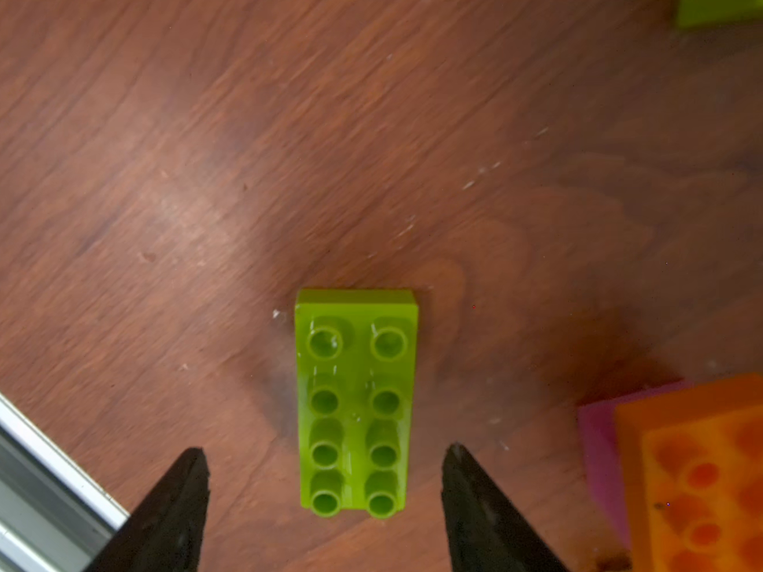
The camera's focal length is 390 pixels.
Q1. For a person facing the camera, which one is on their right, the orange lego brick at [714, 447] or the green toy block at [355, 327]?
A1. the green toy block

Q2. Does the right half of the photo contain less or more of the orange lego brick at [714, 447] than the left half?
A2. more

